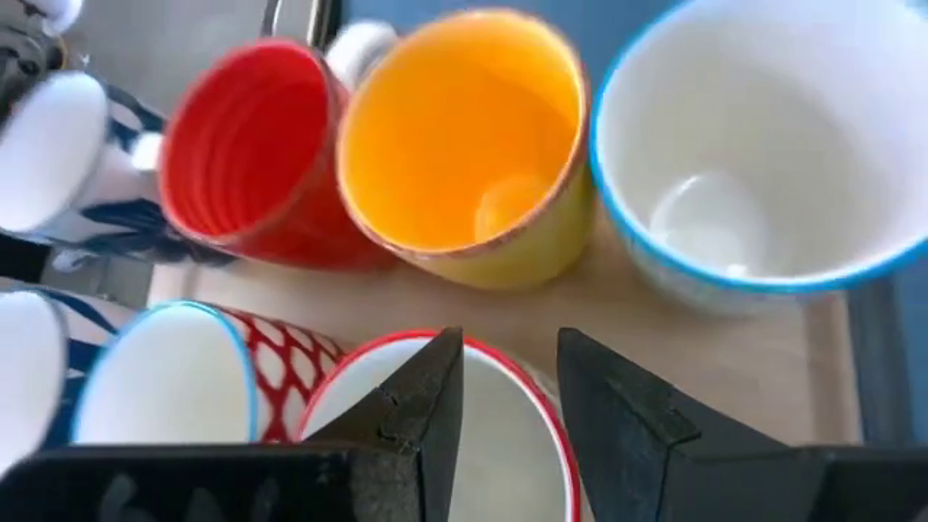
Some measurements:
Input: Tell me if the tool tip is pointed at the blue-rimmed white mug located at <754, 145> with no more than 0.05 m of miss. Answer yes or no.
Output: no
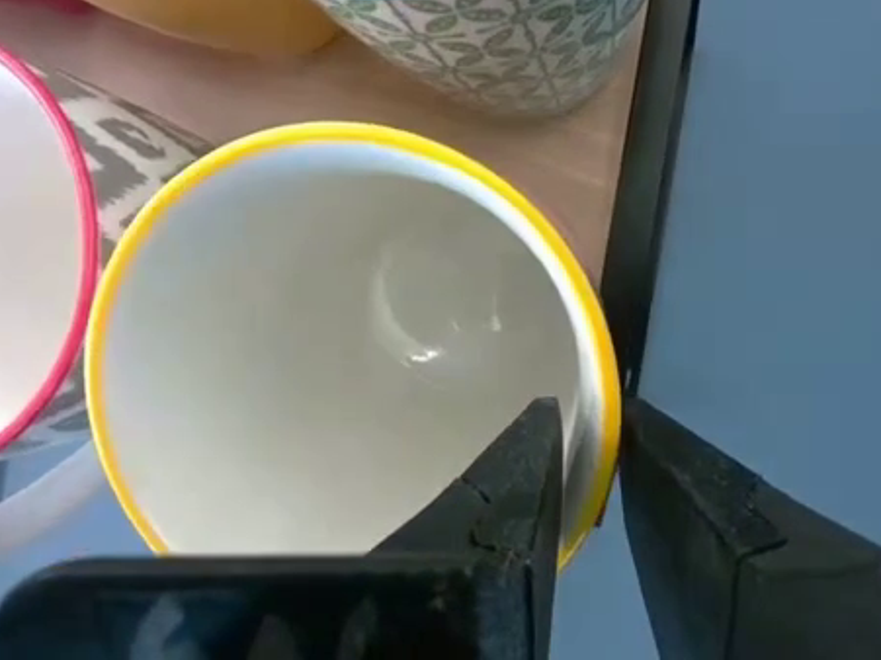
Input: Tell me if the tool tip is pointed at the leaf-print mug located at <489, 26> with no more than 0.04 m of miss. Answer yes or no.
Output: no
